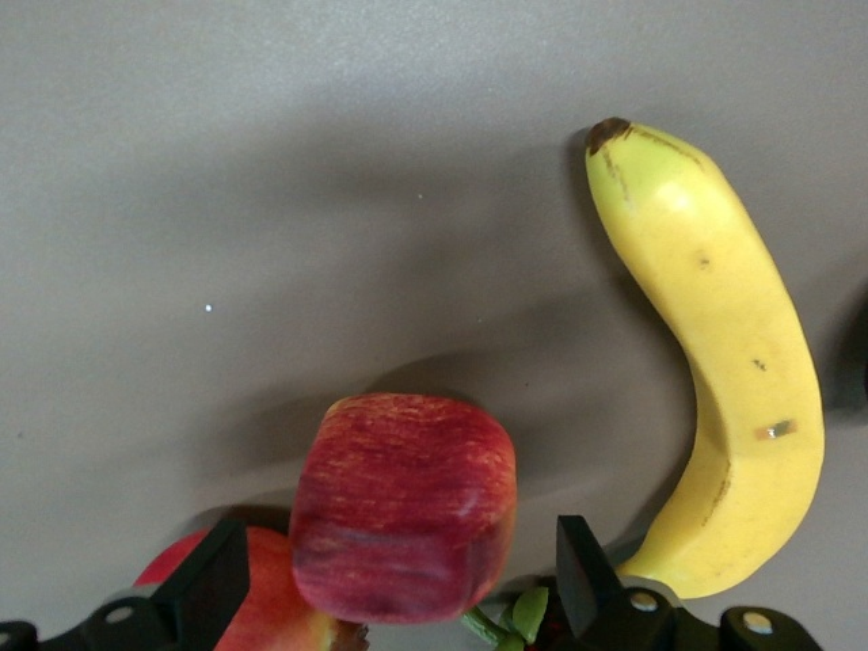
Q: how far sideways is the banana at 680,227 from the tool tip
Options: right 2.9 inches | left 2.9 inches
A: right 2.9 inches
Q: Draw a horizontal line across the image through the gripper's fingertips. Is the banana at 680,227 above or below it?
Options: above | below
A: above
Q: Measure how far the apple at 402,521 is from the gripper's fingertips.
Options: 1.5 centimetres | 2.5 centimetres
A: 2.5 centimetres
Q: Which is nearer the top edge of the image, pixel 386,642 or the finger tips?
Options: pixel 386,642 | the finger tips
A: the finger tips
